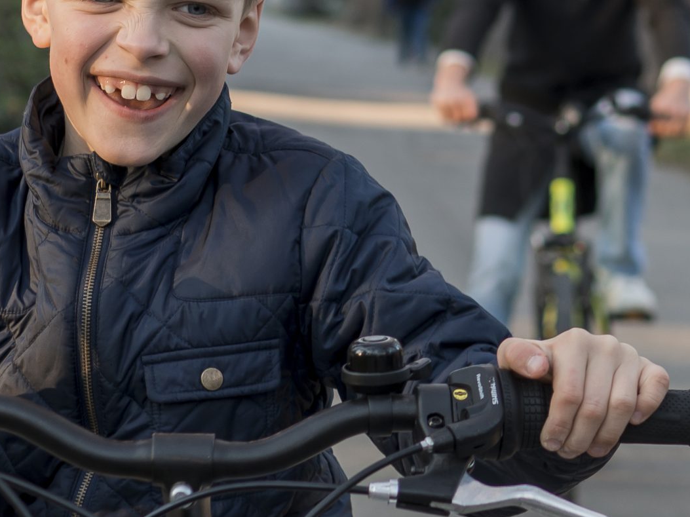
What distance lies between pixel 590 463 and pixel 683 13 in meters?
4.66

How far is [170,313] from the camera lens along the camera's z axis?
91.5 inches

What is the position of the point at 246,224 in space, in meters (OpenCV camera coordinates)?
(-0.12, -0.04, 2.39)

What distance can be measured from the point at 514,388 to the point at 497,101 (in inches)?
179

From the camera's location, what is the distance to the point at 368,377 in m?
1.90

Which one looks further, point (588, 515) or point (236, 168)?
point (236, 168)

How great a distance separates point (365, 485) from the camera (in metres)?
1.84

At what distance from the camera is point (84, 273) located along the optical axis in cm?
234

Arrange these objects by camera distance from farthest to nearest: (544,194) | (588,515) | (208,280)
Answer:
(544,194), (208,280), (588,515)

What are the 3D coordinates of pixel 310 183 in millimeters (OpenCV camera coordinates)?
(-44, -96, 2433)

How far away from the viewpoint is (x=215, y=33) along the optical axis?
2313 millimetres

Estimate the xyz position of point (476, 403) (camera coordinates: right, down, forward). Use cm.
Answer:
(13, 14, 191)

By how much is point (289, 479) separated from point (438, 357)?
0.79 ft

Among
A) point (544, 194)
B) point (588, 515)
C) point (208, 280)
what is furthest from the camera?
point (544, 194)

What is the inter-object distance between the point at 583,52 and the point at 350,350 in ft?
15.9

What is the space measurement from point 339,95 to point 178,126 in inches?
848

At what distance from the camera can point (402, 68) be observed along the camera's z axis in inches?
1258

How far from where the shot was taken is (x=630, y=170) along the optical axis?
6533 mm

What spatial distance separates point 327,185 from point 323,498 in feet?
1.38

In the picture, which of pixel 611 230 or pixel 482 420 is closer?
pixel 482 420

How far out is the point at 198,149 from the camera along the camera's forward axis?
239 centimetres

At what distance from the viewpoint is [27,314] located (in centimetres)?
238

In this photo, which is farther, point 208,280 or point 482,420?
point 208,280
